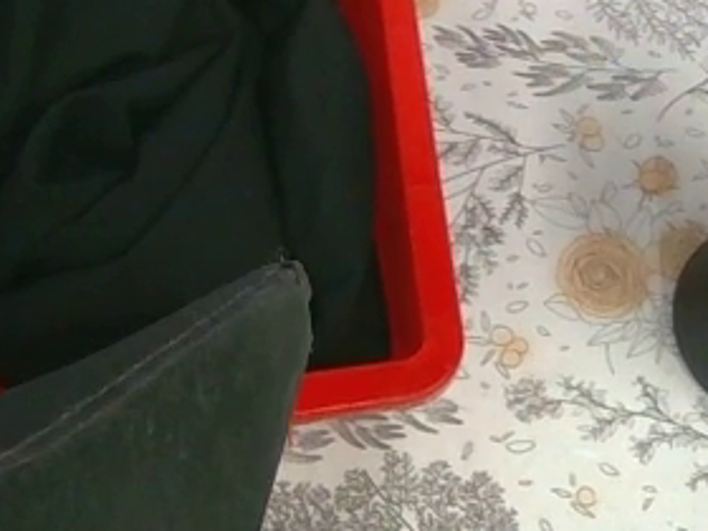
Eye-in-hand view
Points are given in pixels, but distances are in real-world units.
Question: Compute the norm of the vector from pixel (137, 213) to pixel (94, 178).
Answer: The segment joining pixel (137, 213) and pixel (94, 178) has a length of 0.018 m.

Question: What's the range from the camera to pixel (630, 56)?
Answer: Relative to the camera, pixel (630, 56) sits at a depth of 0.498 m.

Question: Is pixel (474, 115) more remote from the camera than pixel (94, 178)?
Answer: yes

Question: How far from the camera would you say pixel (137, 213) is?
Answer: Measured from the camera, pixel (137, 213) is 0.386 m away.

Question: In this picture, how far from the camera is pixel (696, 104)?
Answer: Pixel (696, 104) is at a depth of 0.488 m.

